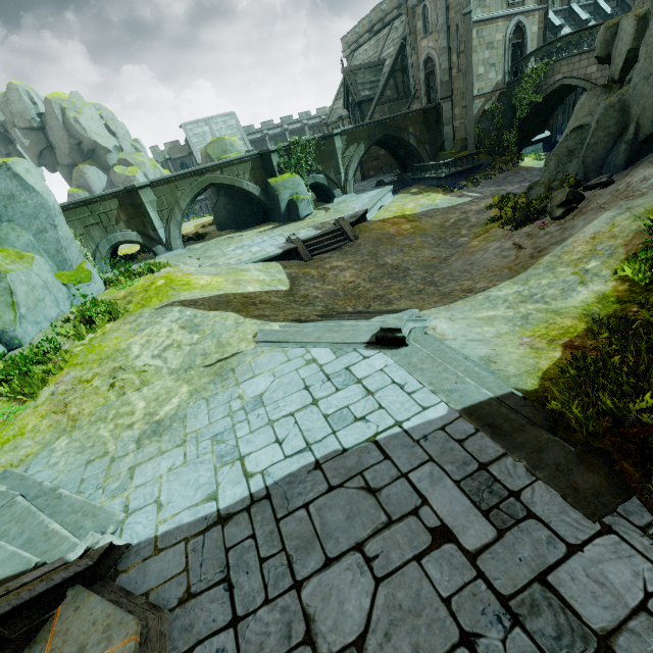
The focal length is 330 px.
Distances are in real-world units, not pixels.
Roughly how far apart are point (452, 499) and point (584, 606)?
1382mm

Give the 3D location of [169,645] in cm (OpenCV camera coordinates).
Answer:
(-164, 335, 343)

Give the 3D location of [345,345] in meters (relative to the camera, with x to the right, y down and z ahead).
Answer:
(0.44, 0.44, 7.63)

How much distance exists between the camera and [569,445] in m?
4.29

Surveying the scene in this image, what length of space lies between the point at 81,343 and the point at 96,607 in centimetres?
841

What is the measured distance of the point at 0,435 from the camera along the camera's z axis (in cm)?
718

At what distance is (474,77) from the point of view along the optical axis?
82.8ft

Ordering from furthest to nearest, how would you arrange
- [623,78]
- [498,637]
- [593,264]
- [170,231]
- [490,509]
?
[170,231] > [623,78] > [593,264] > [490,509] > [498,637]

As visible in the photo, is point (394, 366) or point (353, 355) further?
point (353, 355)

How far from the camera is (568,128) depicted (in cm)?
1483

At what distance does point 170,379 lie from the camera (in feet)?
27.1

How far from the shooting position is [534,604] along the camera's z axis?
3027 mm

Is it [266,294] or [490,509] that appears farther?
[266,294]

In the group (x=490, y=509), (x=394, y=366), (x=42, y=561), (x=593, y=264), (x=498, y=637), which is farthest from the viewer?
(x=593, y=264)

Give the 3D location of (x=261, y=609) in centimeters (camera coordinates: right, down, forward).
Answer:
(-70, 304, 351)

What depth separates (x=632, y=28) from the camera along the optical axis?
36.0 ft

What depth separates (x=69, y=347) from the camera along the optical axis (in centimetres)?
989

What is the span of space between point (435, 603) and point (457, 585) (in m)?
0.29

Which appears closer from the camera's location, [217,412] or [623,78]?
[217,412]

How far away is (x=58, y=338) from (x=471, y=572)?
1256 cm

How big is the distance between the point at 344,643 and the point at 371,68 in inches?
1671

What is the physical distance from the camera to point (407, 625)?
10.2 feet

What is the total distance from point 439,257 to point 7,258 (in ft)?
53.2
